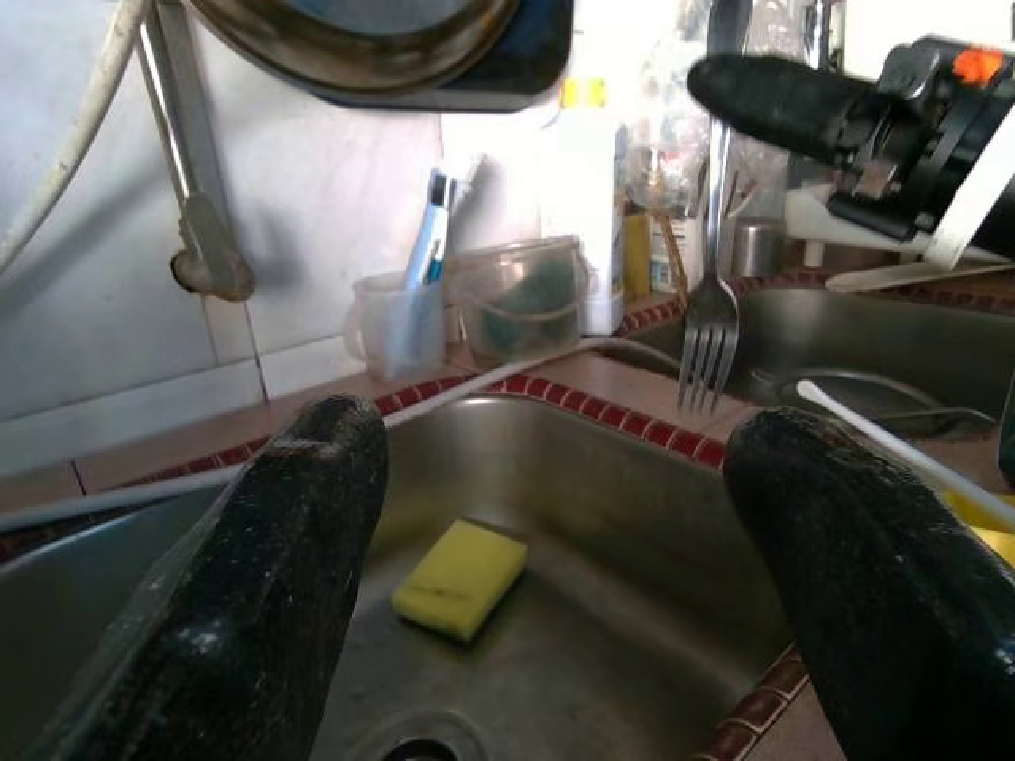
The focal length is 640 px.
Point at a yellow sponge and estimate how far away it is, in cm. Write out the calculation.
Location: (467, 571)
Edges: (425, 625), (494, 532)
Size in pixels = sqrt((494 - 425)^2 + (625 - 532)^2) = 116 px
Real size ≈ 9.2 cm
Depth = focal length * real size / size in pixels = 640 * 9.2 / 116 = 50.8 cm
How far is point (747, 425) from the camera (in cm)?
10.1
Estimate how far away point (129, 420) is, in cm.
43.3
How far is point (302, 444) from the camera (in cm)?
7.9
